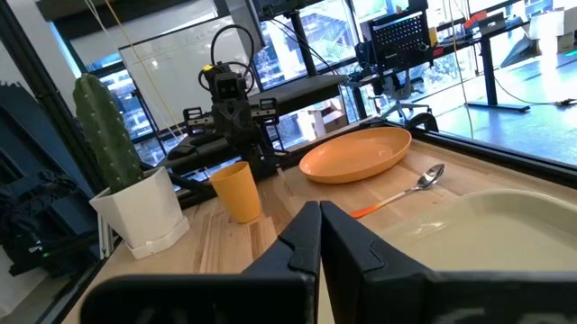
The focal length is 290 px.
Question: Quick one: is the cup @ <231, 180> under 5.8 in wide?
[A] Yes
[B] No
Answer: A

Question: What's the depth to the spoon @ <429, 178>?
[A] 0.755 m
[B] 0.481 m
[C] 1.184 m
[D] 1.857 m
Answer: B

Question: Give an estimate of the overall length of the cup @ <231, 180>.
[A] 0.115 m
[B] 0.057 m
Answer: A

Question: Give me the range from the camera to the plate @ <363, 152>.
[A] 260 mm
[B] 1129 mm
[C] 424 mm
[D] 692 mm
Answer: D

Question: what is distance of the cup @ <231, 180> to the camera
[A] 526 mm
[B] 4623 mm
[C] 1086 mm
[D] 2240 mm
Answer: A

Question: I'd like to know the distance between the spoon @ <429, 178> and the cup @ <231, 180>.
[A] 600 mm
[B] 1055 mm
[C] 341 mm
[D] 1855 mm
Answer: C

